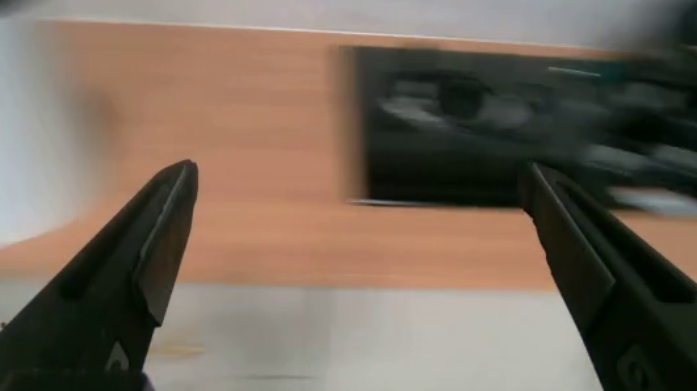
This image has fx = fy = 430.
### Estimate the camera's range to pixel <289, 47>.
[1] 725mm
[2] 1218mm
1

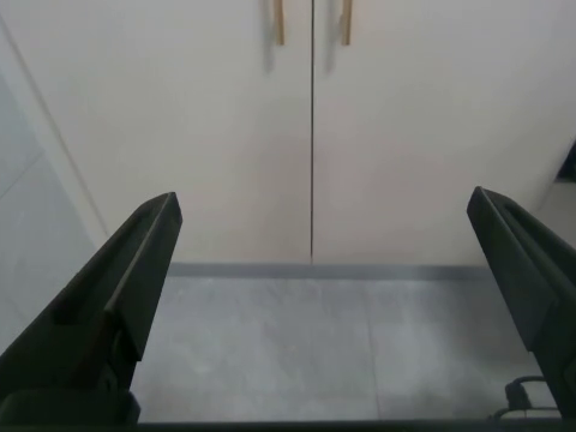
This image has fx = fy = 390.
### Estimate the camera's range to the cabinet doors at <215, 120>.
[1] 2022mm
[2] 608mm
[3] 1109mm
2

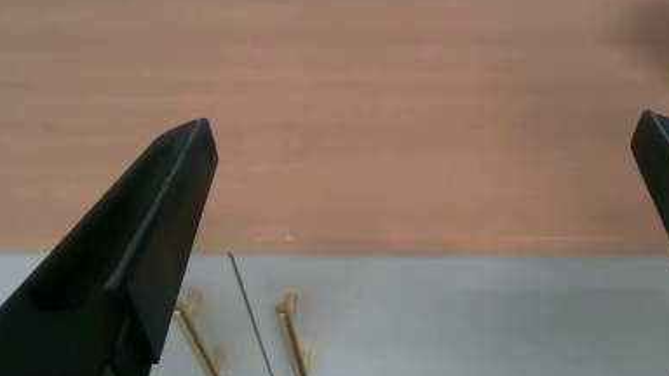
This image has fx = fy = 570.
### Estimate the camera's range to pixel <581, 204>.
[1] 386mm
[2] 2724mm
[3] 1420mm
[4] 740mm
1

